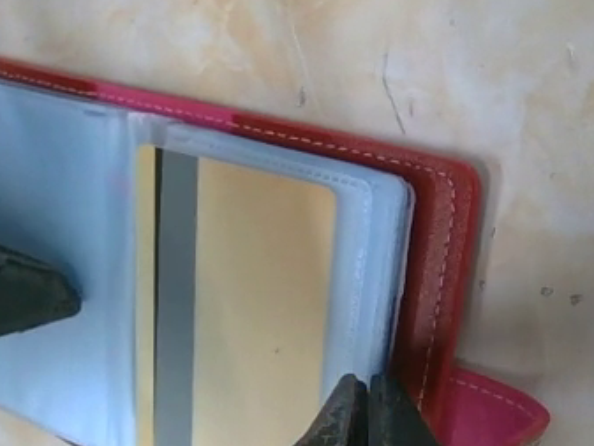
Measured from the camera, the point at x=579, y=39 is 0.13 metres away.
The estimated depth of the point at x=408, y=217 from the camera is 0.14 metres.
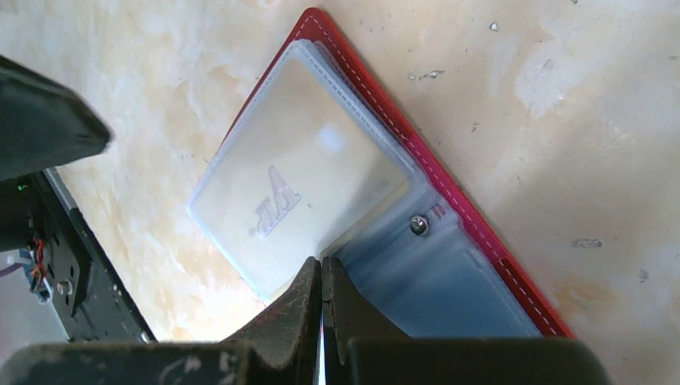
Measured from the camera, the point at x=300, y=49 is 0.13 metres away.
The estimated depth of the point at x=308, y=286 from the camera is 0.11 metres.
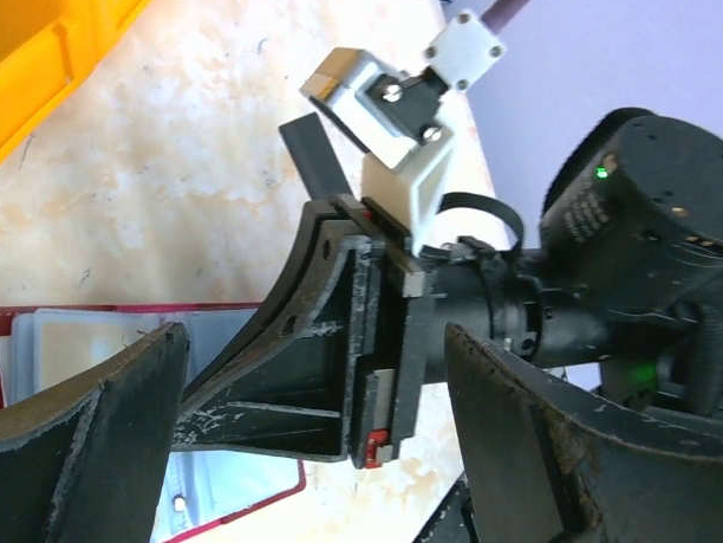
Measured from the camera, the point at x=210, y=342 is 0.24 metres away.
The estimated depth of the point at x=415, y=36 from the camera is 0.58 metres.
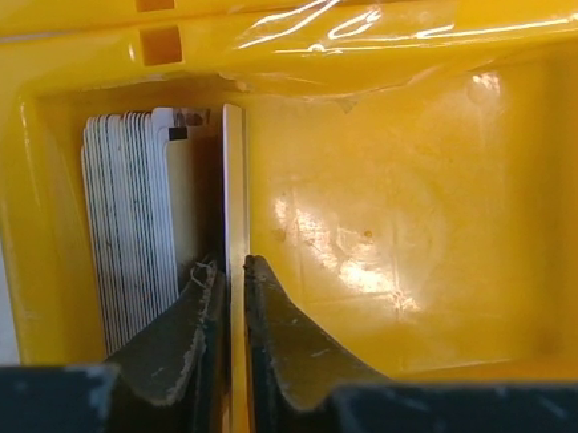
Measured from the camera, the point at x=51, y=136 is 0.13 metres away.
The estimated depth of the point at x=229, y=182 from the camera is 0.14 metres.
